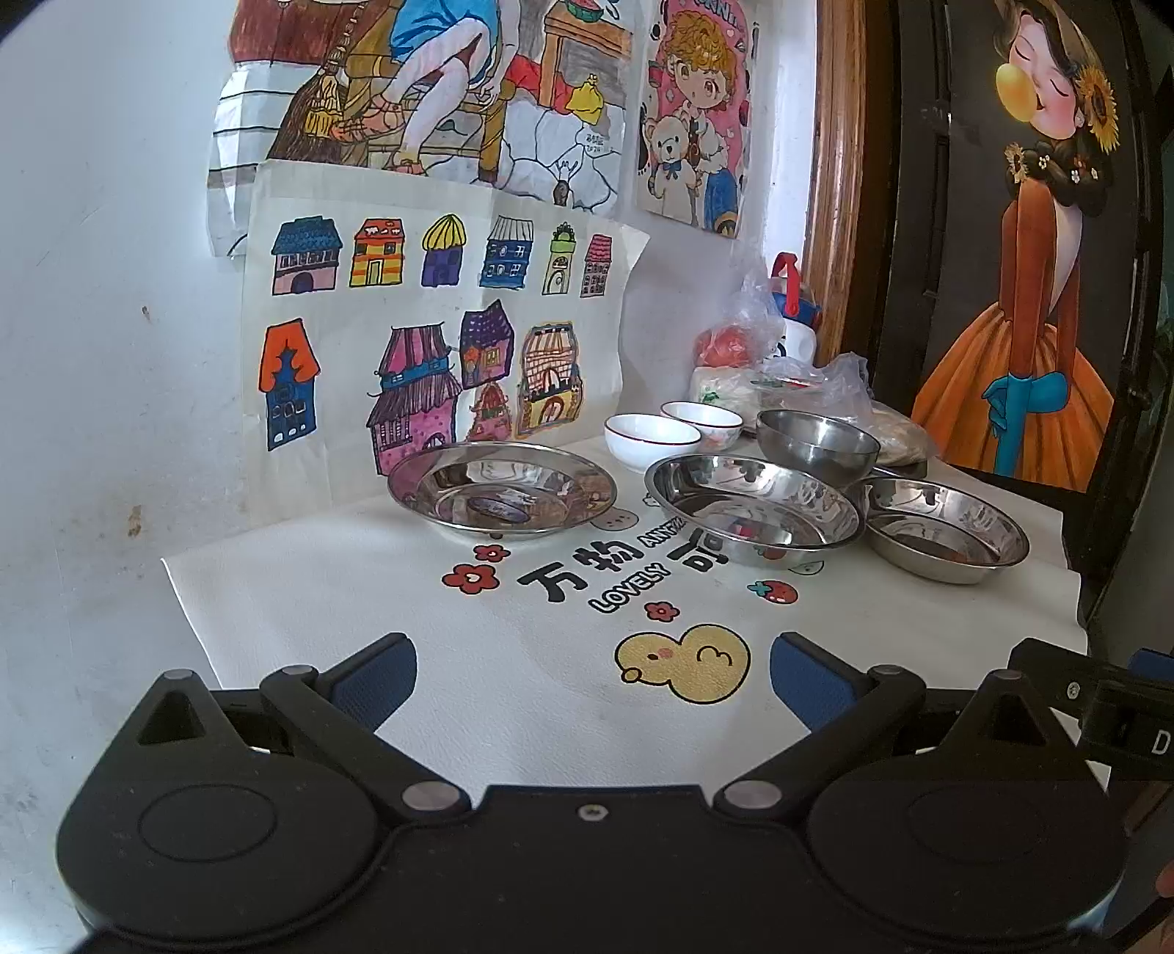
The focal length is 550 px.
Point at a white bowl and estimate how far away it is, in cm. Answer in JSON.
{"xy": [646, 445], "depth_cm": 45.4}
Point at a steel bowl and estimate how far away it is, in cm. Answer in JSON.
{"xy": [825, 455], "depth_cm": 45.4}
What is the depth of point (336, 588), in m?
0.279
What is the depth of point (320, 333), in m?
0.314
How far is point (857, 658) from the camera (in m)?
0.270
